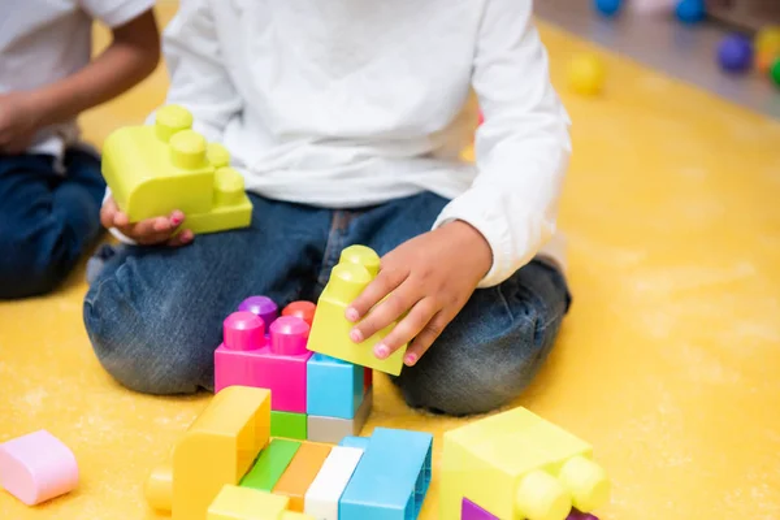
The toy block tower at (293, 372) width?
~11.5 centimetres
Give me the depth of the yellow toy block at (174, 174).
~109.0 centimetres
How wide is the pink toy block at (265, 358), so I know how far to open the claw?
~6.5 centimetres
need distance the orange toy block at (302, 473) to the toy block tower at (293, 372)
~10.1 centimetres
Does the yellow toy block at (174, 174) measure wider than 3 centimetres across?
Yes
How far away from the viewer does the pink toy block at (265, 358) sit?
~104.2 centimetres
